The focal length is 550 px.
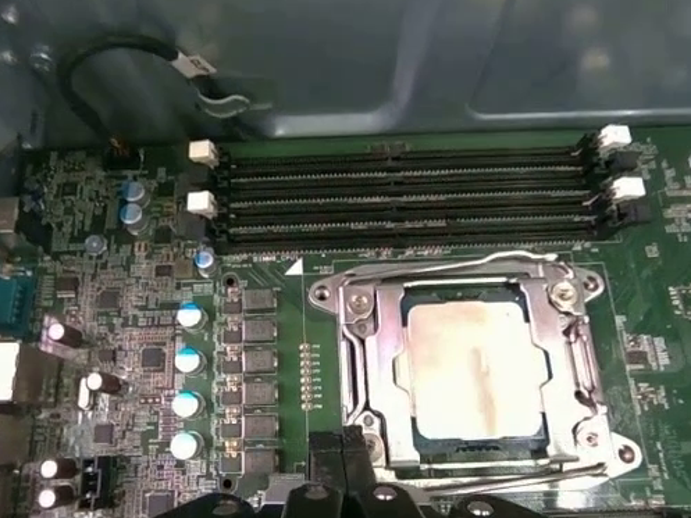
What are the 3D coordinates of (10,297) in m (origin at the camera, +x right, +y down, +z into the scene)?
(-0.115, 0.013, 0.181)

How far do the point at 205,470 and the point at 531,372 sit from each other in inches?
4.26

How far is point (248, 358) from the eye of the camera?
0.588 ft

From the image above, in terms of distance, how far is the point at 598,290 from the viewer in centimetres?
19.8

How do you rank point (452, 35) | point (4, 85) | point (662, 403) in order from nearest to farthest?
point (4, 85) → point (452, 35) → point (662, 403)

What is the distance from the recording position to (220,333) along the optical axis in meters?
0.187

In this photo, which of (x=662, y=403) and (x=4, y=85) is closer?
(x=4, y=85)

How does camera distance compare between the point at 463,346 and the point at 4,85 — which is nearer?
the point at 4,85

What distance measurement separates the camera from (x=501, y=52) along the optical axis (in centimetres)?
17.6

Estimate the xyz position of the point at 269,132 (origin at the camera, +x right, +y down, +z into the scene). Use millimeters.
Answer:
(-30, -49, 211)

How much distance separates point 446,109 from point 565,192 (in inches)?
2.10

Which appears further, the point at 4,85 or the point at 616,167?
the point at 616,167

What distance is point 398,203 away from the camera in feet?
0.665

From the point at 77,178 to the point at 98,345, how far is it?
0.066m

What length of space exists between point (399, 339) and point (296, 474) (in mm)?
53

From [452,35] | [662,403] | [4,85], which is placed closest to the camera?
[4,85]

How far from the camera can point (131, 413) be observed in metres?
0.178

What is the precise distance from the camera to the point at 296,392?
182mm

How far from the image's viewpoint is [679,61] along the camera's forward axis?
0.616 feet

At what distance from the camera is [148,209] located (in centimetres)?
20.0

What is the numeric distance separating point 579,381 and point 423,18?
0.405ft

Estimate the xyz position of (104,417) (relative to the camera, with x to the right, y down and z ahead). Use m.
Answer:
(-0.079, 0.052, 0.177)

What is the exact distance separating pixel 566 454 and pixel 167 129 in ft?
0.575
